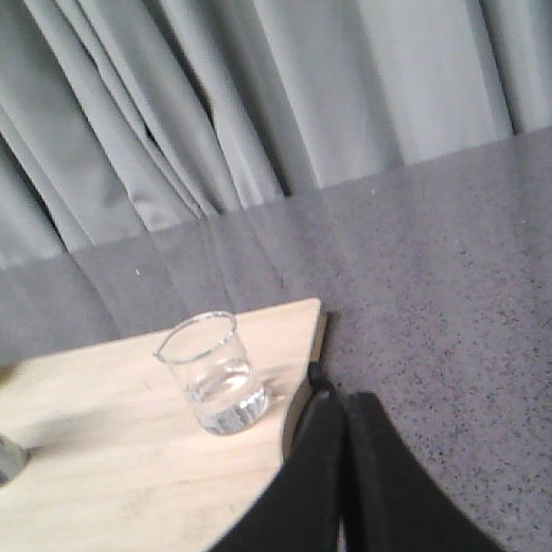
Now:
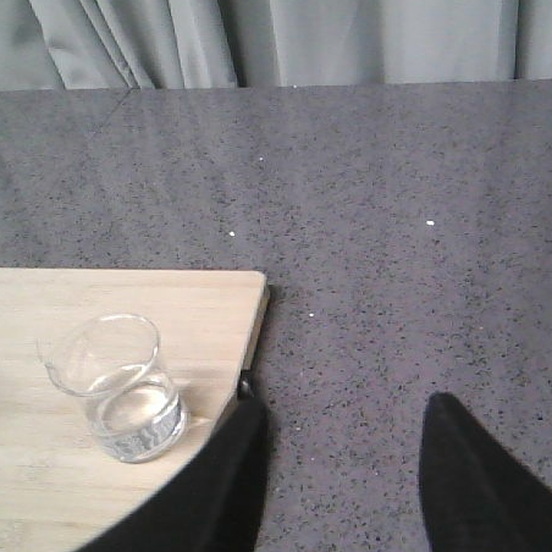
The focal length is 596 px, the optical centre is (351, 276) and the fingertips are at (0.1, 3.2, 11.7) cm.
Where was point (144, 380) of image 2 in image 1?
[234, 371]
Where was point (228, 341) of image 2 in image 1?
[296, 345]
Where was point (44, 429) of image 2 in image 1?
[156, 429]
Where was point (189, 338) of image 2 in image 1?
[265, 350]
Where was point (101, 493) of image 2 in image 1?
[208, 458]
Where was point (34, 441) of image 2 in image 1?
[149, 438]
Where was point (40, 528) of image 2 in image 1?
[162, 489]
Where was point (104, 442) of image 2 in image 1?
[208, 422]
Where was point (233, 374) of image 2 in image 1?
[303, 364]
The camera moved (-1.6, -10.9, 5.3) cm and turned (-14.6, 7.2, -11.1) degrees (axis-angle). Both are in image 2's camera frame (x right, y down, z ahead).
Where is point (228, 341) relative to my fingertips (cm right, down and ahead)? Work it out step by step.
Match in image 1: (296, 345)
Lens distortion: small
Without the rotation = (296, 345) rotated by (14.6, -7.2, 11.1) degrees = (221, 173)
Disparity in y = 173 − 341 = -168 px
Pixels from centre = 173 − 276 = -103 px
Depth = (focal length × move down − pixels from centre × move ahead) / disparity = (596 × (-10.9) − (-103) × 5.3) / (-168) = (-6496.4 − (-545.9)) / (-168) = -5950.5 / (-168) = 35.4 cm
Right of the camera = (x − centre x) × depth / focal length = (228 − 351) × 35.4 / 596 = -7.3 cm
Down from the camera = (y − centre y) × depth / focal length = (341 − 276) × 35.4 / 596 = 3.9 cm
From the fingertips = (right, down, depth) − fingertips = (-7.3, 3.9, 35.4) − (0.1, 3.2, 11.7) = (-7.4, 0.7, 23.7) cm
Between the fingers? no
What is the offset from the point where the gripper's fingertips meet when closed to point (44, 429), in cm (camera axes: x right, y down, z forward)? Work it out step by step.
Match in image 1: (156, 429)
Lens distortion: small
Without the rotation = (156, 429) rotated by (14.6, -7.2, 11.1) degrees = (63, 230)
Disparity in y = 230 − 429 = -199 px
Pixels from centre = 230 − 276 = -46 px
Depth = (focal length × move down − pixels from centre × move ahead) / disparity = (596 × (-10.9) − (-46) × 5.3) / (-199) = (-6496.4 − (-243.8)) / (-199) = -6252.6 / (-199) = 31.4 cm
Right of the camera ≈ -15.9 cm
Down from the camera ≈ 8.0 cm
From the fingertips = (right, down, depth) − fingertips = (-15.9, 8.0, 31.4) − (0.1, 3.2, 11.7) = (-16.0, 4.8, 19.7) cm
Between the fingers? no
